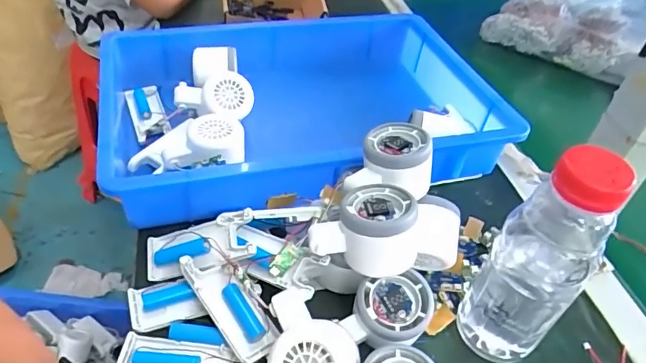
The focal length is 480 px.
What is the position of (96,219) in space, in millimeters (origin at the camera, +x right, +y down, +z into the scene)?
(-650, 108, 1360)

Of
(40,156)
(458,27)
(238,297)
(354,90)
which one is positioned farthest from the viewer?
(40,156)

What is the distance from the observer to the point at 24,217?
4.538 feet

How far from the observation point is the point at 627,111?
0.404m

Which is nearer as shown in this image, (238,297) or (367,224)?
(367,224)

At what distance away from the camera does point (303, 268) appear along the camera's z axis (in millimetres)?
408

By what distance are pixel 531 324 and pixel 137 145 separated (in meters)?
0.415

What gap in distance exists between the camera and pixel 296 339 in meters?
0.331

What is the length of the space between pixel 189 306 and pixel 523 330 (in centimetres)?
26.5

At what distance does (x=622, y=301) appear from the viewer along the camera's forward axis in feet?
1.513

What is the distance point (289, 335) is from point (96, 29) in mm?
823

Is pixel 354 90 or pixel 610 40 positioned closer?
pixel 354 90

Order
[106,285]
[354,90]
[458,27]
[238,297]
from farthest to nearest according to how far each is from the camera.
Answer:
1. [106,285]
2. [458,27]
3. [354,90]
4. [238,297]

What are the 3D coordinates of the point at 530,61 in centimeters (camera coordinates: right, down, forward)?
(34.6, -20.1, 81.7)

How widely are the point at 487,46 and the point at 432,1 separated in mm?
266

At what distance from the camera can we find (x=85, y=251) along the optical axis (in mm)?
1279

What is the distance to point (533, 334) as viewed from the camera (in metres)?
0.370

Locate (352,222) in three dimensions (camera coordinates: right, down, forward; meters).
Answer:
(0.021, 0.031, 0.360)

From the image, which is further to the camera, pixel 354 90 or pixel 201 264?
pixel 354 90

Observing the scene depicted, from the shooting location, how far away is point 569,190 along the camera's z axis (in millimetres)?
283

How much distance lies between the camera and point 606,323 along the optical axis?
43.4cm

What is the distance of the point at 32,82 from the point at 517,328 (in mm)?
1415

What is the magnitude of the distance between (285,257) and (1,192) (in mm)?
1341
